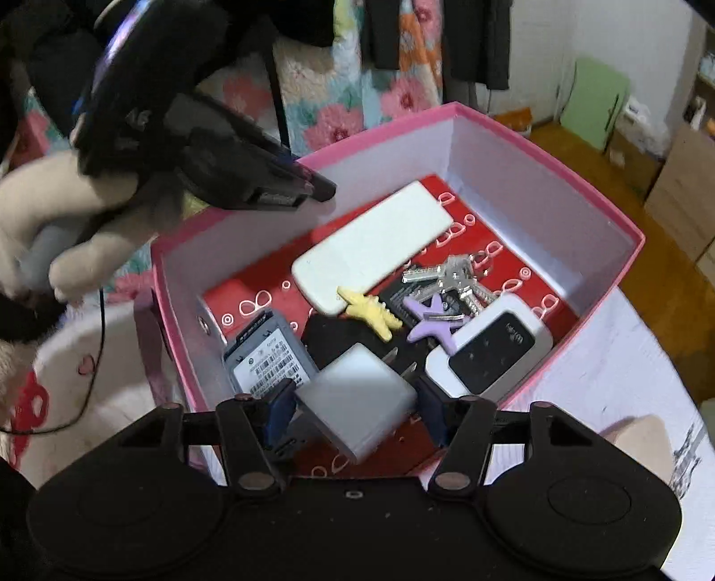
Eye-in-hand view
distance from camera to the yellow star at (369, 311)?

Roughly 24 cm from the viewpoint.

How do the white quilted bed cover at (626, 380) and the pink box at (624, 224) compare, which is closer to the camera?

The pink box is closest.

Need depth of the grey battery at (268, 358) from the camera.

Roughly 22 cm from the viewpoint.

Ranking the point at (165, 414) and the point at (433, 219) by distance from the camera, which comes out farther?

Probably the point at (433, 219).

